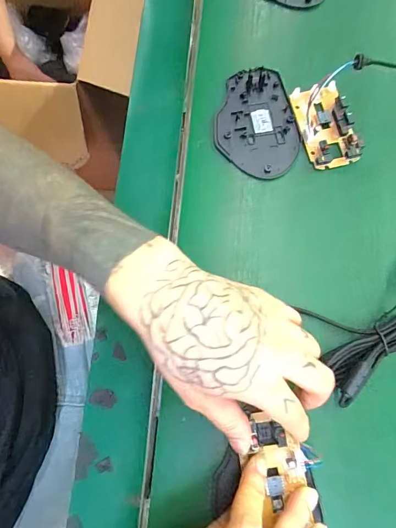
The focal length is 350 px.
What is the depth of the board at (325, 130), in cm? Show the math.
Endpoints: (313, 85), (343, 166)
True size: about 7.7 cm
Size in the image = sqrt((343 - 313)^2 + (166 - 85)^2) = 86 px
Distance from the camera = focal length * true size / size in the image = 350 * 7.7 / 86 = 31.3 cm
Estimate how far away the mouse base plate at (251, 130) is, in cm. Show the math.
Endpoints: (258, 67), (258, 179)
True size: about 10.3 cm
Size in the image = 179 - 67 = 112 px
Distance from the camera = focal length * true size / size in the image = 350 * 10.3 / 112 = 32.2 cm
